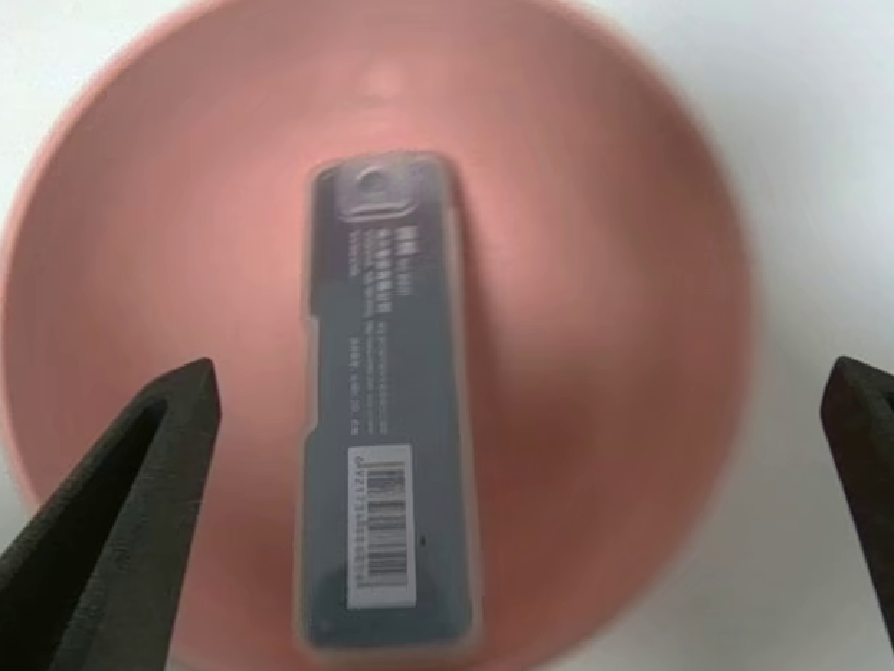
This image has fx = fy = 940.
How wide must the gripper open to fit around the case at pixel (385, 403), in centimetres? 3.4 cm
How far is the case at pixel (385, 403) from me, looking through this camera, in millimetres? 199 mm
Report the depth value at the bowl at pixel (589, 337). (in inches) 9.4 in
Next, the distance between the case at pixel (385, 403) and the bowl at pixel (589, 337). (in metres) 0.066 m
